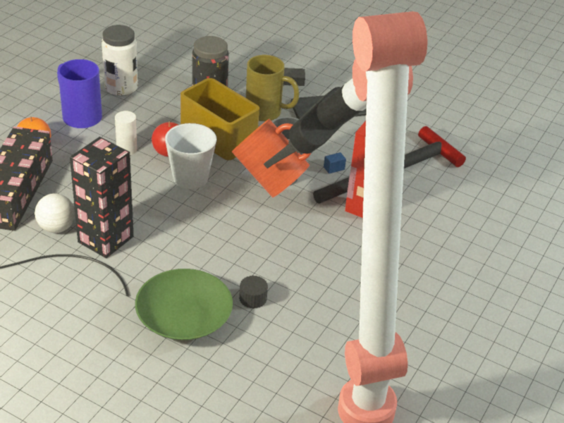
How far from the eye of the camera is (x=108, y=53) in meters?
1.99

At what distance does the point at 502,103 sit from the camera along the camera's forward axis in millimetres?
2117

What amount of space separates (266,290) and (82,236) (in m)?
0.33

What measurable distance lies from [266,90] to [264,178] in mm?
309

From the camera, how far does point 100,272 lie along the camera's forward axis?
1673 millimetres

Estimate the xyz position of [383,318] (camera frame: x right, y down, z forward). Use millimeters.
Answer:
(136, 142, 1353)

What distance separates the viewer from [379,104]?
47.67 inches

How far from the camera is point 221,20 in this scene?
229.9 centimetres

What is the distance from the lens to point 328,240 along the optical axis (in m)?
1.77

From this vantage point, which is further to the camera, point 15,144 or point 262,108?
point 262,108

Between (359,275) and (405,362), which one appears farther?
(359,275)

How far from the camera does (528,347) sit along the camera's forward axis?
1.61 metres

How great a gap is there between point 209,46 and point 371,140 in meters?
0.83

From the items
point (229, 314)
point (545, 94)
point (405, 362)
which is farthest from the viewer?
point (545, 94)

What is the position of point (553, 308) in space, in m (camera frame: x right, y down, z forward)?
(0.447, 0.160, 1.676)

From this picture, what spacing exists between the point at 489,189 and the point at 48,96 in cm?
88.7

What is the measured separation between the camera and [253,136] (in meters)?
1.70
